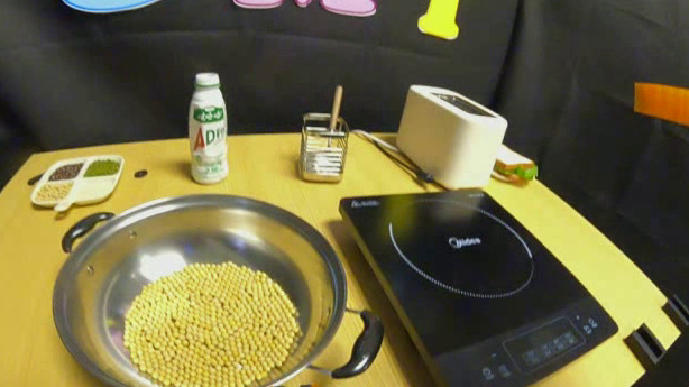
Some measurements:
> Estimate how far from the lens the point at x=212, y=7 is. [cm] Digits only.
67.1
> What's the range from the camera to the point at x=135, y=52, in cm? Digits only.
64.2
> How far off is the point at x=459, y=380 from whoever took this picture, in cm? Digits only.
26.3
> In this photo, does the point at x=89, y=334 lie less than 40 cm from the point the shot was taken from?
yes
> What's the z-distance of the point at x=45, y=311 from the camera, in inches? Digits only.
10.9
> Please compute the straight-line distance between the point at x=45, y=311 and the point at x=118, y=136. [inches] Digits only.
22.6
